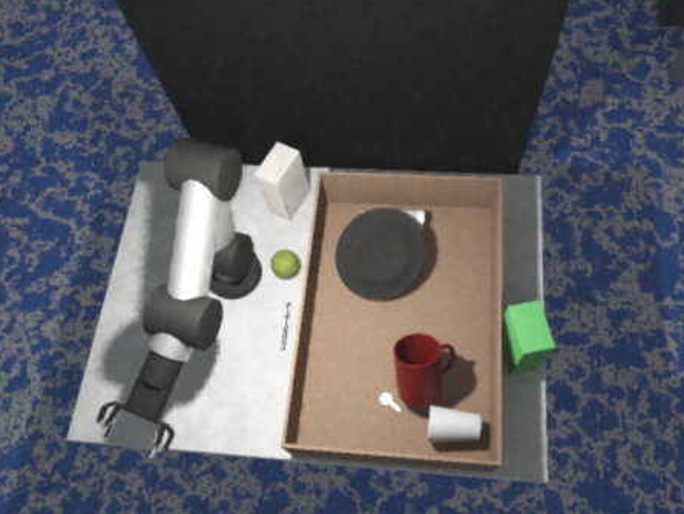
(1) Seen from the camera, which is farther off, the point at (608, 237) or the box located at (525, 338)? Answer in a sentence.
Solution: Of the pair the point at (608, 237) and the box located at (525, 338), the one farther out is the point at (608, 237).
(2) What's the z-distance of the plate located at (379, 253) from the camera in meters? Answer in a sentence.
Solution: The camera's distance to the plate located at (379, 253) comes out to 1.32 m.
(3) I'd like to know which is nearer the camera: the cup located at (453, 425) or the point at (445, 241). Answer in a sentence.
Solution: Checking the cup located at (453, 425) against the point at (445, 241), the one with less depth is the cup located at (453, 425).
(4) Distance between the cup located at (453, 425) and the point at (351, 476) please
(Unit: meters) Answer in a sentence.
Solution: The point at (351, 476) lies at a distance from the cup located at (453, 425) of about 0.73 m.
